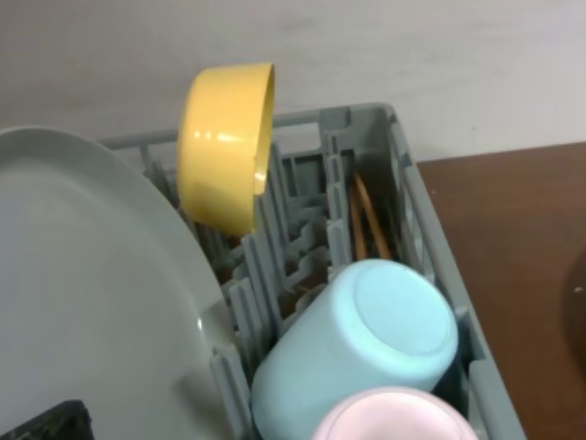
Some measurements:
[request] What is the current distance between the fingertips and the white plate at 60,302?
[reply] It measures 17.4 cm.
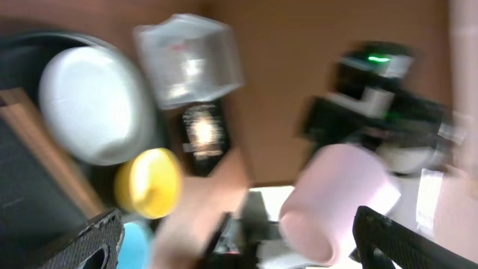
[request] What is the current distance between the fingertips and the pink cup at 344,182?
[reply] It measures 12.6 cm.
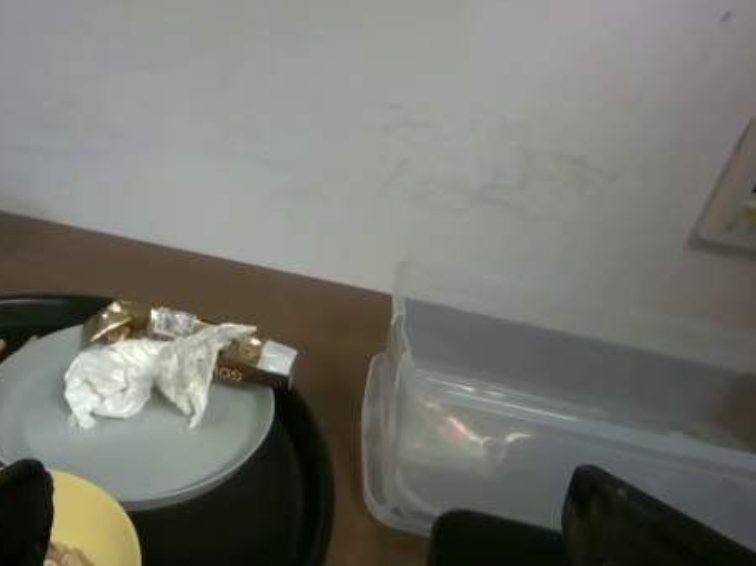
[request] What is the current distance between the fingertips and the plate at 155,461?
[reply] It measures 26.5 cm.
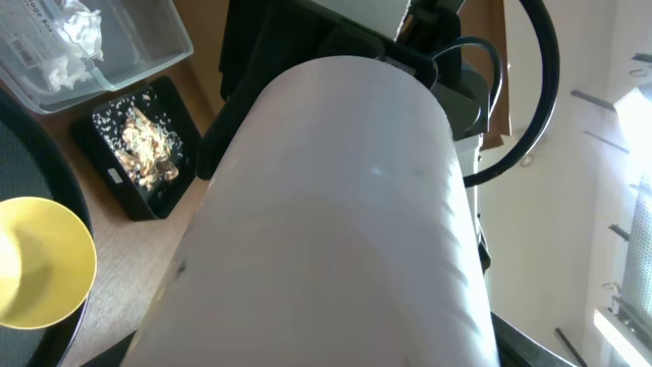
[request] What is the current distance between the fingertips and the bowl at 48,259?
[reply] It measures 39.0 cm.
